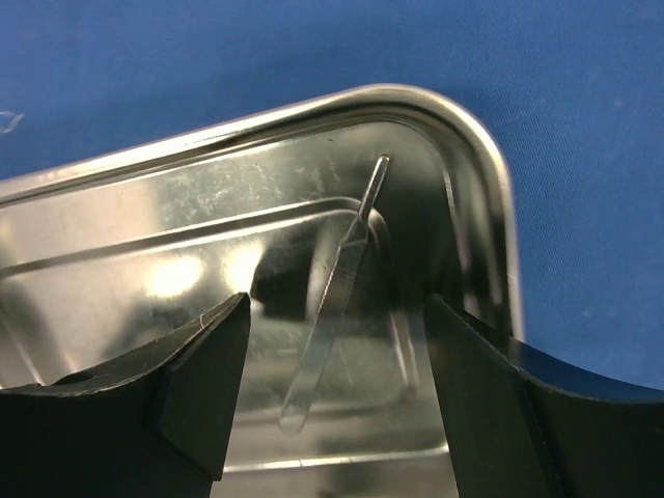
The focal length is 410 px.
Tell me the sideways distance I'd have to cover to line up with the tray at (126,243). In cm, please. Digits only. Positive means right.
-8.2
